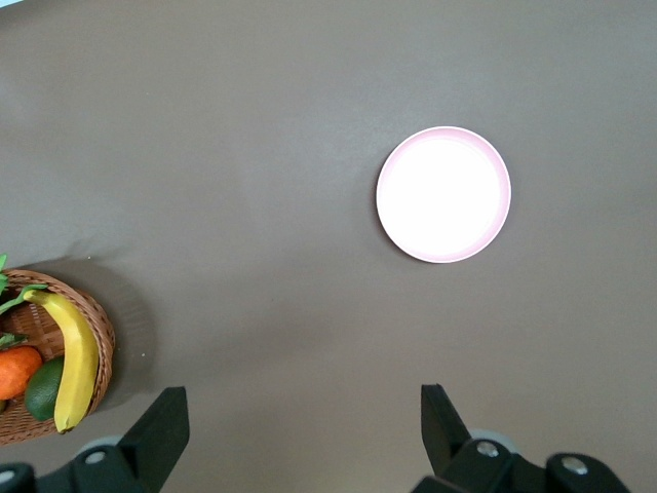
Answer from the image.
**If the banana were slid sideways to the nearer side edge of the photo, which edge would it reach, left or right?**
Left.

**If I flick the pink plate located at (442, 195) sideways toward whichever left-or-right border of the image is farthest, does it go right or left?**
Left.

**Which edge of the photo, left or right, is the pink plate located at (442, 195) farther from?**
Left.

